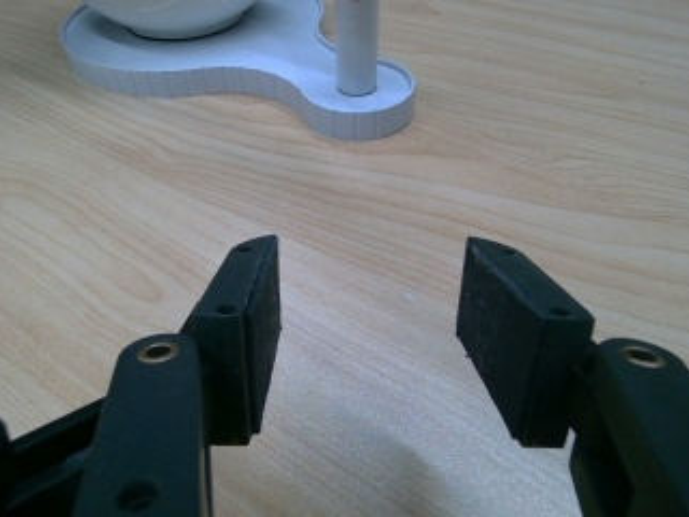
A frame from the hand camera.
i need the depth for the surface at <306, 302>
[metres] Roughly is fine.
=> 0.16
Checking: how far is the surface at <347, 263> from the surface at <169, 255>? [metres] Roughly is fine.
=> 0.07
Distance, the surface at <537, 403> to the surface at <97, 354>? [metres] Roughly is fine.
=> 0.13
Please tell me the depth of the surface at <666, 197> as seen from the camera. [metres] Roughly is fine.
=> 0.20
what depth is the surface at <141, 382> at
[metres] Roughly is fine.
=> 0.06
